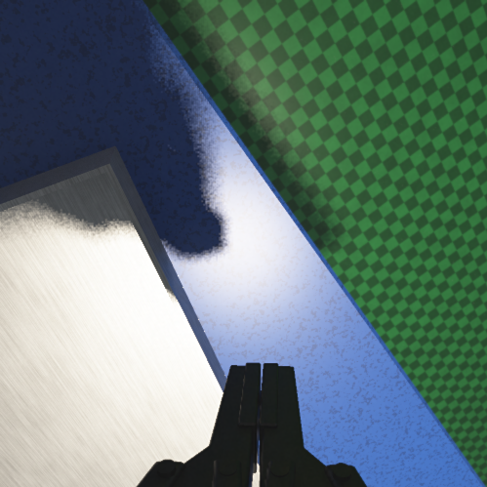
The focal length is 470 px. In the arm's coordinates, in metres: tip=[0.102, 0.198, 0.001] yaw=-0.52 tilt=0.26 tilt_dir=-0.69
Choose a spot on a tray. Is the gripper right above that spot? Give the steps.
Tray: pixel (94, 356)
Where the gripper would land: (230, 290)
Error right in the picture ~ -0.065 m
Error up in the picture ~ -0.026 m
Picture right, in the arm's axes = (cos(yaw), sin(yaw)) = (cos(-0.52), sin(-0.52)) = (0.868, -0.497)
Picture up, in the arm's axes = (-sin(yaw), cos(yaw)) = (0.497, 0.868)
Move = error right * picture right + error up * picture up = -0.065 * (0.868, -0.497) + (-0.026) * (0.497, 0.868) = (-0.069, 0.010) m
Goal = tip + move = (0.102, 0.198) + (-0.069, 0.010) = (0.033, 0.208) m
Length of the move = sqrt((-0.069)**2 + 0.010**2) = 0.070 m
Lined up (within 0.02 m)? 0.070 >= 0.02, so no
